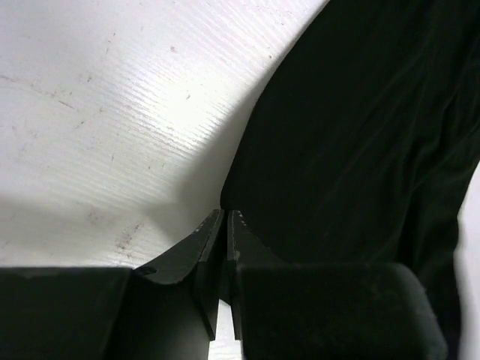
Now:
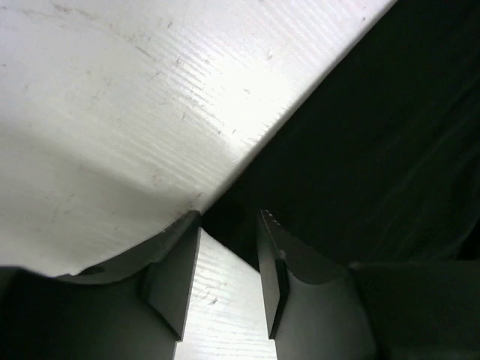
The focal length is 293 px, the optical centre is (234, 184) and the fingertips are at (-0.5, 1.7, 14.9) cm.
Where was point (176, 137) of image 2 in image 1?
[108, 176]
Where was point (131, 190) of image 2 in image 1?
[68, 230]
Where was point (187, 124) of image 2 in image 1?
[117, 163]
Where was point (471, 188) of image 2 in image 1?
[395, 189]
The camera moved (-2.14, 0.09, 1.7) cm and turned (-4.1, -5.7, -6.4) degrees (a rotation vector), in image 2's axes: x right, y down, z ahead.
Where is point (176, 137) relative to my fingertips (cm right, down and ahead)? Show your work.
Match in image 1: (108, 176)
Lens distortion: small
Without the rotation = (108, 176) rotated by (4.1, 5.7, 6.4) degrees = (143, 144)
Disparity in x = 143 - 176 = -33 px
Pixels from centre = 143 - 234 = -91 px
Depth = (focal length * move right - pixels from centre * move ahead) / disparity = (293 * (-2.14) - (-91) * 1.7) / (-33) = (-627.02 - (-154.7)) / (-33) = -472.32 / (-33) = 14.3 cm
Right of the camera = (x - centre x) * depth / focal length = (176 - 234) * 14.3 / 293 = -2.8 cm
Down from the camera = (y - centre y) * depth / focal length = (137 - 184) * 14.3 / 293 = -2.3 cm
From the fingertips = (right, down, depth) - fingertips = (-2.8, -2.3, 14.3) - (-0.5, 1.7, 14.9) = (-2.3, -4.0, -0.6) cm
Between the fingers? no
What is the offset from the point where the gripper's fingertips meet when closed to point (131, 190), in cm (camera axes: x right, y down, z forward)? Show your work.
Match in image 1: (68, 230)
Lens distortion: small
Without the rotation = (68, 230) rotated by (4.1, 5.7, 6.4) degrees = (103, 191)
Disparity in x = 103 - 131 = -28 px
Pixels from centre = 103 - 234 = -131 px
Depth = (focal length * move right - pixels from centre * move ahead) / disparity = (293 * (-2.14) - (-131) * 1.7) / (-28) = (-627.02 - (-222.7)) / (-28) = -404.32 / (-28) = 14.4 cm
Right of the camera = (x - centre x) * depth / focal length = (131 - 234) * 14.4 / 293 = -5.1 cm
Down from the camera = (y - centre y) * depth / focal length = (190 - 184) * 14.4 / 293 = 0.3 cm
From the fingertips = (right, down, depth) - fingertips = (-5.1, 0.3, 14.4) - (-0.5, 1.7, 14.9) = (-4.6, -1.4, -0.5) cm
Between the fingers? maybe
